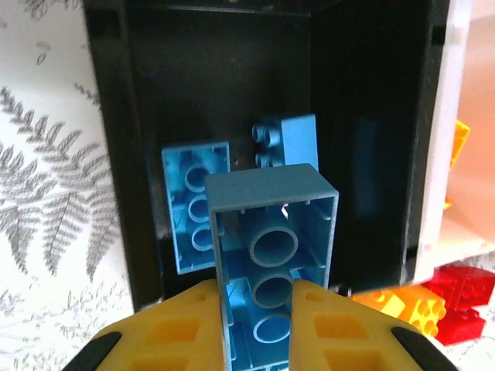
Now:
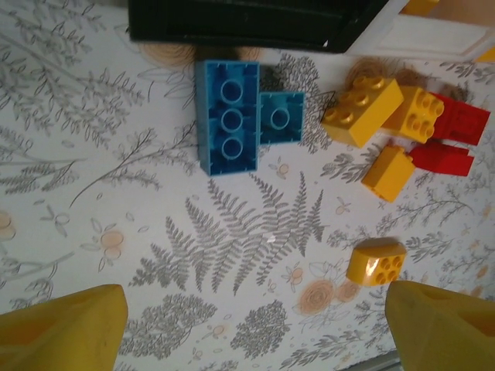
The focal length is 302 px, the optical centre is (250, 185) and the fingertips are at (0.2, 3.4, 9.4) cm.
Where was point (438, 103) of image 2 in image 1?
[440, 305]
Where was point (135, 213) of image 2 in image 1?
out of view
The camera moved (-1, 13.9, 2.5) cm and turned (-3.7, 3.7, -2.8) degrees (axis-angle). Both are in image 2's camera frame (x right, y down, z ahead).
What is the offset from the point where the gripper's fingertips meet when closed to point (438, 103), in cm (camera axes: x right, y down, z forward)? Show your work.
In image 1: (440, 305)
Lens distortion: small
Corrected for the turn = (440, 305) rotated by (3.7, -3.7, 2.8) degrees = (405, 287)
Parallax in y = 287 − 103 = 184 px
Pixels from centre = 287 − 185 = 102 px
Depth = (focal length × move down − pixels from centre × move ahead) / parallax = (302 × 13.9 − 102 × 2.5) / 184 = (4197.8 − 255) / 184 = 3942.8 / 184 = 21.4 cm
Right of the camera ≈ 13.5 cm
Down from the camera ≈ -5.9 cm
From the fingertips = (right, down, depth) − fingertips = (13.5, -5.9, 21.4) − (0.2, 3.4, 9.4) = (13.3, -9.3, 12.0) cm
Between the fingers? no
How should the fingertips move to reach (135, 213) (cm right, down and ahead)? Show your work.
In image 1: out of view, so can't triangulate
Depth ≈ 18.9 cm
Right of the camera = (x − centre x) × depth / focal length = (135 − 250) × 18.9 / 302 = -7.2 cm
Down from the camera = (y − centre y) × depth / focal length = (213 − 185) × 18.9 / 302 = 1.8 cm
From the fingertips = (right, down, depth) − fingertips = (-7.2, 1.8, 18.9) − (0.2, 3.4, 9.4) = (-7.4, -1.6, 9.5) cm
Between the fingers? no
